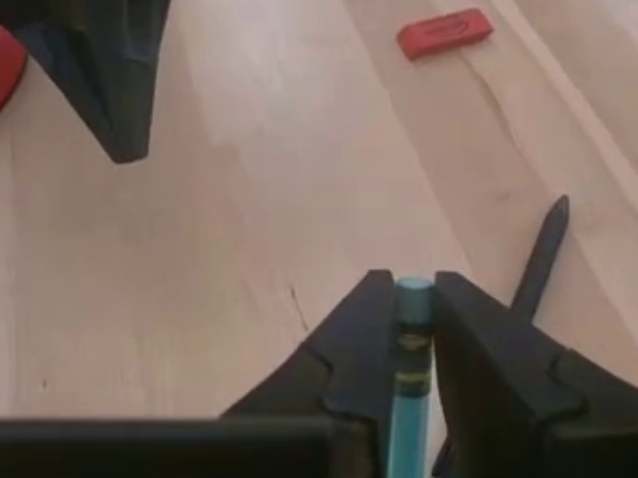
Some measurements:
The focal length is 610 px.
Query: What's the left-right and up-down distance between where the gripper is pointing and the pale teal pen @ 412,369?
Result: Needs 0.1cm to the left and 0.6cm down to point at the pale teal pen @ 412,369.
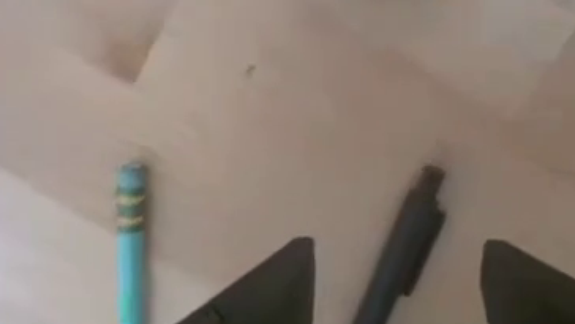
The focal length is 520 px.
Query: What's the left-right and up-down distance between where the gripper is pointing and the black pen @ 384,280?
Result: Needs 0.3cm to the left and 2.5cm down to point at the black pen @ 384,280.
